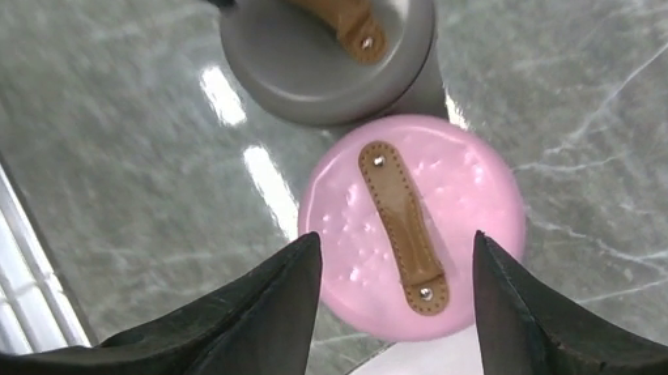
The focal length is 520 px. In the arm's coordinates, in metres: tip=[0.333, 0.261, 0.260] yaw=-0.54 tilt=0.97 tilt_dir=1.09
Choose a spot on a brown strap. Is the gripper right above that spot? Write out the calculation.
Brown strap: pixel (390, 182)
Going straight down, the gripper lands at: (419, 241)
Gap right in the picture ≈ -0.014 m
Gap up in the picture ≈ 0.027 m
Picture right, in the arm's axes = (cos(yaw), sin(yaw)) = (cos(-0.54), sin(-0.54)) = (0.858, -0.514)
Picture up, in the arm's axes = (-sin(yaw), cos(yaw)) = (0.514, 0.858)
Move = gap right × picture right + gap up × picture up = -0.014 × (0.858, -0.514) + 0.027 × (0.514, 0.858) = (0.002, 0.030) m
Target = tip + move = (0.333, 0.261) + (0.002, 0.030) = (0.335, 0.291) m
Length of the move = √(0.002² + 0.030²) = 0.030 m
Lined up (within 0.02 m)? 0.030 ≥ 0.02, so no
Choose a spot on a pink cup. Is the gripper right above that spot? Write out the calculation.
Pink cup: pixel (464, 184)
Going straight down, the gripper lands at: (419, 241)
Gap right in the picture ≈ 0.020 m
Gap up in the picture ≈ 0.025 m
Picture right, in the arm's axes = (cos(yaw), sin(yaw)) = (cos(-0.54), sin(-0.54)) = (0.858, -0.514)
Picture up, in the arm's axes = (-sin(yaw), cos(yaw)) = (0.514, 0.858)
Move = gap right × picture right + gap up × picture up = 0.020 × (0.858, -0.514) + 0.025 × (0.514, 0.858) = (0.030, 0.011) m
Target = tip + move = (0.333, 0.261) + (0.030, 0.011) = (0.363, 0.272) m
Length of the move = √(0.030² + 0.011²) = 0.032 m
Lined up (within 0.02 m)? 0.032 ≥ 0.02, so no
